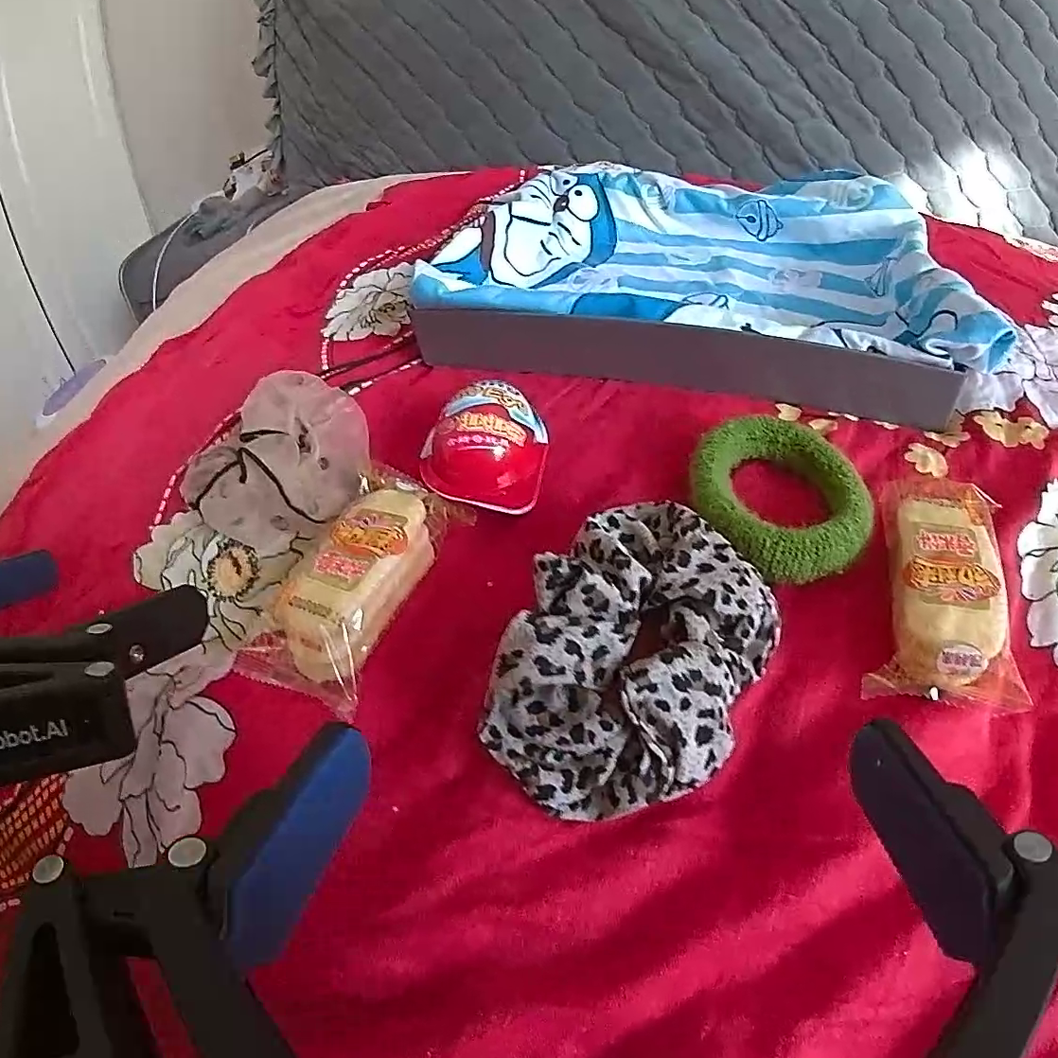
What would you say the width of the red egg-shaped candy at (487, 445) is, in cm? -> 5.0
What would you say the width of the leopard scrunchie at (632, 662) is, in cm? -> 6.8
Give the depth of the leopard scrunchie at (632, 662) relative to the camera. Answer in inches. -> 6.8
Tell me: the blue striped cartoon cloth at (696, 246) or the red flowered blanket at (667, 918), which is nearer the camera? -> red flowered blanket
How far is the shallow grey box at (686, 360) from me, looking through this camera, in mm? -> 282
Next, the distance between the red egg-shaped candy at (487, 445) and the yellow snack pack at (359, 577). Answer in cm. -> 7.3
